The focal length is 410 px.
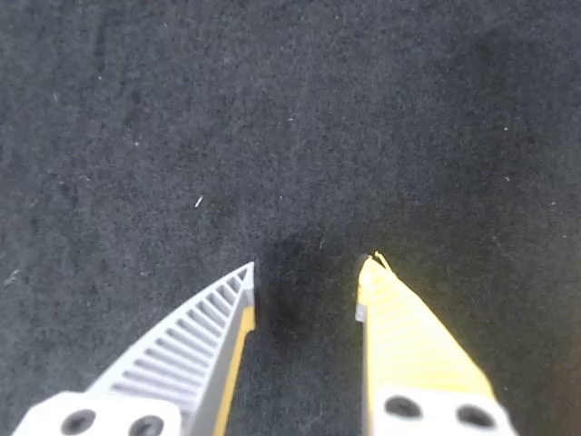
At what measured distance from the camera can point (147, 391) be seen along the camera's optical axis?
7.9 cm

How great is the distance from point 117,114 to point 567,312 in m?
0.166

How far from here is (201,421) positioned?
3.01 inches

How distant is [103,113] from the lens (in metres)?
0.136

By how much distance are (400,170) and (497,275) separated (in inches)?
1.91

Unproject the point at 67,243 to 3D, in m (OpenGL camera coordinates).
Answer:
(-0.069, -0.010, -0.134)

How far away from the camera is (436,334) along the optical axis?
9.3 centimetres

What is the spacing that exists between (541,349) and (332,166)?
9.5cm

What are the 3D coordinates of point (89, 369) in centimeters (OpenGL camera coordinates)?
(-6.2, -5.0, -13.4)

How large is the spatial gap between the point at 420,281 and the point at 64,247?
0.387ft

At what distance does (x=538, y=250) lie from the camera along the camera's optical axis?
14.2 cm

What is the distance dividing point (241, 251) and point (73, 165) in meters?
0.061

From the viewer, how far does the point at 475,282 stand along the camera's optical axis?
0.462 feet

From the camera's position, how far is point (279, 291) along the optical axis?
0.137 metres

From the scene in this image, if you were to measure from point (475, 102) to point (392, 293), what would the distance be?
0.077 metres

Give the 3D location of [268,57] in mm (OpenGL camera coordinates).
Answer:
(-4, 52, -139)

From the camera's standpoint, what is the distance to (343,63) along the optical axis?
140 millimetres

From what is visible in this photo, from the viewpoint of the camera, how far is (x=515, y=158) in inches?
5.61
